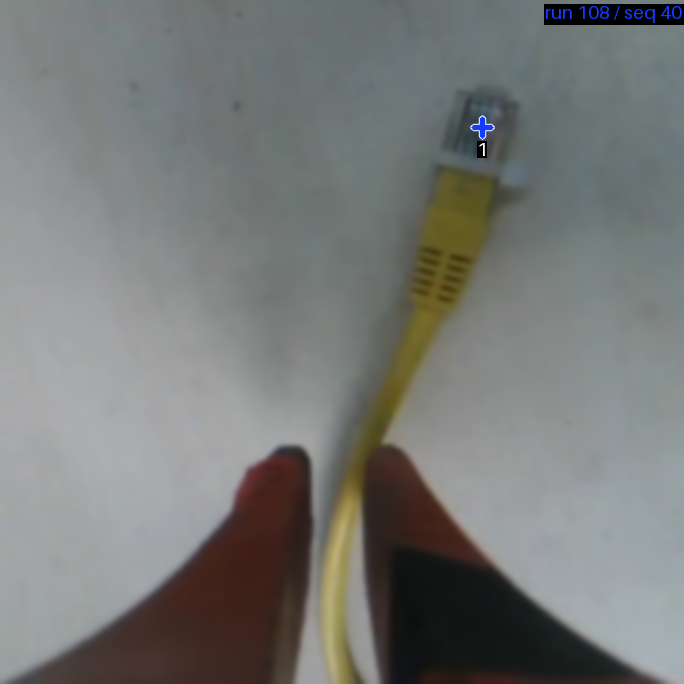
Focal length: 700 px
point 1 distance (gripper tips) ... 7.0 cm
